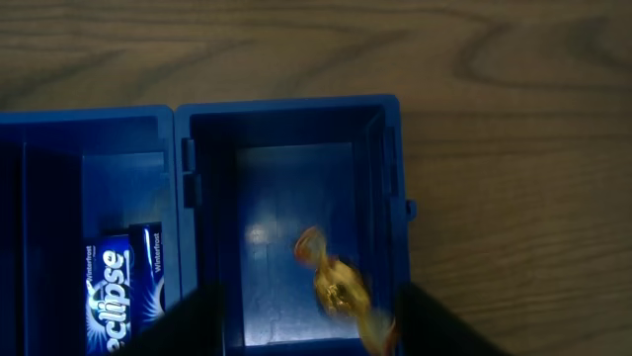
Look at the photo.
Query: I want to point straight at the tray at 286,102. In my camera view, up or down?
Result: Up
Query: How far is it, along the gripper's heading, from the fingertips to the tray at 286,102?
Result: About 71 mm
Query: how much do we shift the wrist sideways to center the fingers on the tray at 286,102
Result: Left by 14 mm
